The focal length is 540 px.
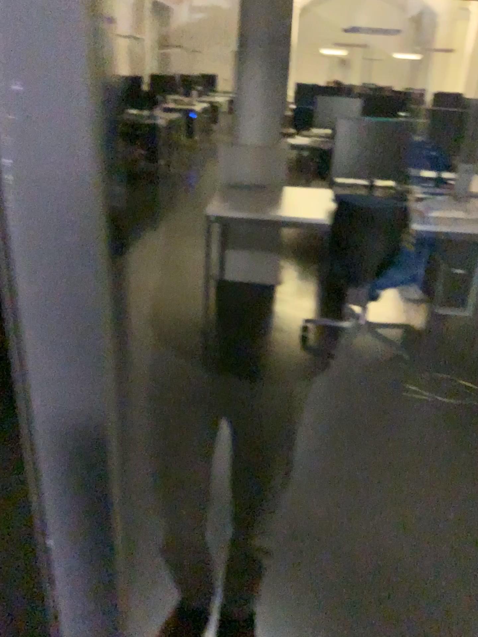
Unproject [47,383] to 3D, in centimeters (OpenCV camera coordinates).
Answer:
(-14, 5, 38)

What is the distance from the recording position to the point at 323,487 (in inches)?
80.3

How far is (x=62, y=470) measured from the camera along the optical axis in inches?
16.6

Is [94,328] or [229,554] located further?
[229,554]

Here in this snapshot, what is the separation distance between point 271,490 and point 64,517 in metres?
0.77

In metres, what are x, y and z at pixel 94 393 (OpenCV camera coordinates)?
(-0.11, 0.06, 0.43)

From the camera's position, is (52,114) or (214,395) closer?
(52,114)

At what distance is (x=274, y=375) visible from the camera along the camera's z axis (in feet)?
3.30

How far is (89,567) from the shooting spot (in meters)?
0.46

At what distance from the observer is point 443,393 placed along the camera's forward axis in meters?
2.71

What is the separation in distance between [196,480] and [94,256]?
1.47 metres

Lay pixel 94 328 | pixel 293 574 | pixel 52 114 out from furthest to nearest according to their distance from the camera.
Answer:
pixel 293 574 → pixel 94 328 → pixel 52 114

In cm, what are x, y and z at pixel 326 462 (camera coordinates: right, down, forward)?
(36, 61, 217)

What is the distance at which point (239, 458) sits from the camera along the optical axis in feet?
6.26

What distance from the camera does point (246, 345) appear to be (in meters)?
0.99

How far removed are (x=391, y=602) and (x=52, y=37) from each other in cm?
174

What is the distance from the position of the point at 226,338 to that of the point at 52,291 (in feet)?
2.20

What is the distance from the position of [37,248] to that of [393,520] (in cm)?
187

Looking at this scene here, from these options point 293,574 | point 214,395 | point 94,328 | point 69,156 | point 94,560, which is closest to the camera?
point 69,156

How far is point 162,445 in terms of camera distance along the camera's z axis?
2.18 meters

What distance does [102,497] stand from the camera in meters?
0.46

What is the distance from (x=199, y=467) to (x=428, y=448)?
1.29m

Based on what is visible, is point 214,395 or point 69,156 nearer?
point 69,156
